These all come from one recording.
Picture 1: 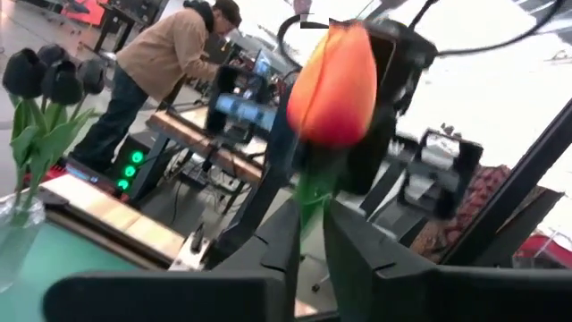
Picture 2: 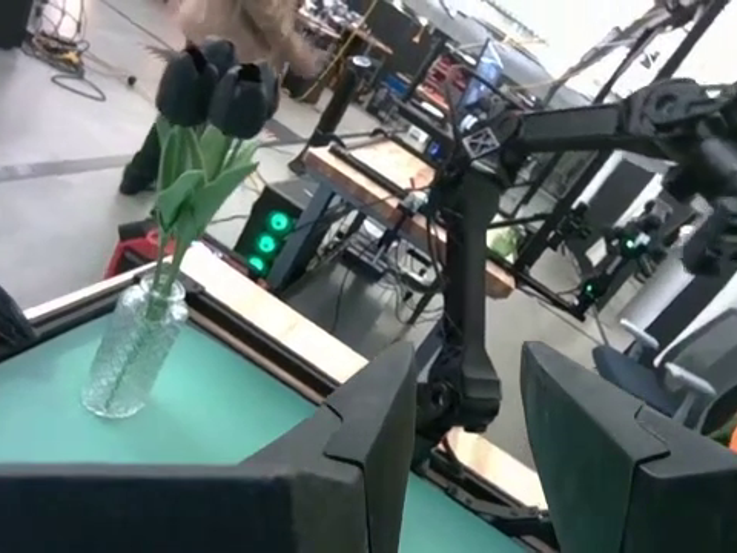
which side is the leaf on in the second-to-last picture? left
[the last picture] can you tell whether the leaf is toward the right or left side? left
